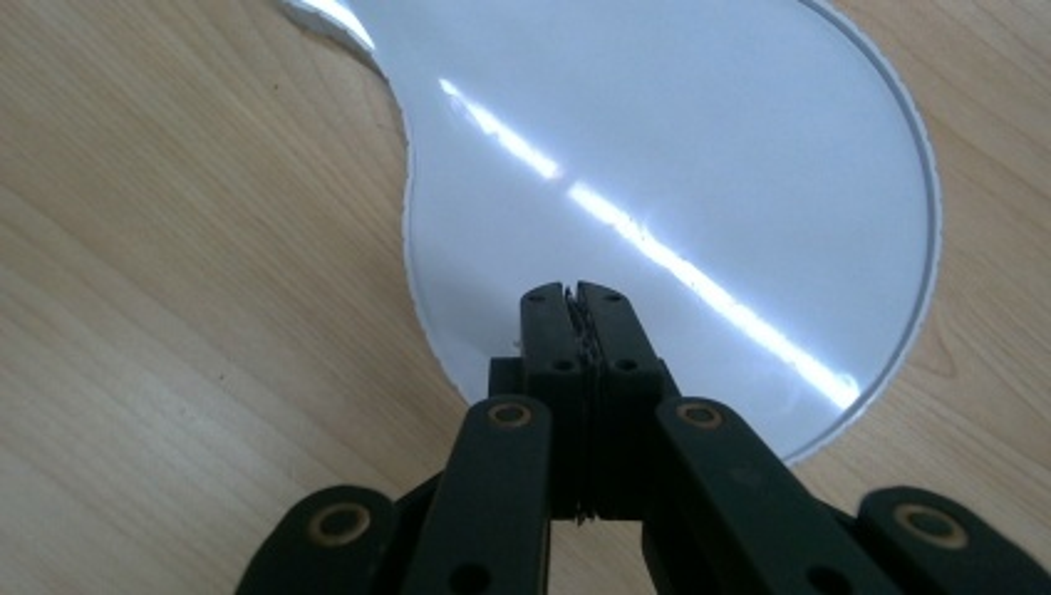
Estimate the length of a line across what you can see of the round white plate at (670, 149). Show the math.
True size ≈ 17.0 cm
Edges: (405, 229), (938, 229)
Size in the image = 938 - 405 = 533 px
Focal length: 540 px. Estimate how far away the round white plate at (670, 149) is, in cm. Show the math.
Distance from the camera = focal length * true size / size in the image = 540 * 17.0 / 533 = 17.2 cm
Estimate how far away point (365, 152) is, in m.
0.183
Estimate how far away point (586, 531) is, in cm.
18.6
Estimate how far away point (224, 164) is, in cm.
18.3
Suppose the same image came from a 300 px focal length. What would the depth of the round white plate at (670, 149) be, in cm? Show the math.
Distance from the camera = focal length * true size / size in the image = 300 * 17.0 / 533 = 9.6 cm
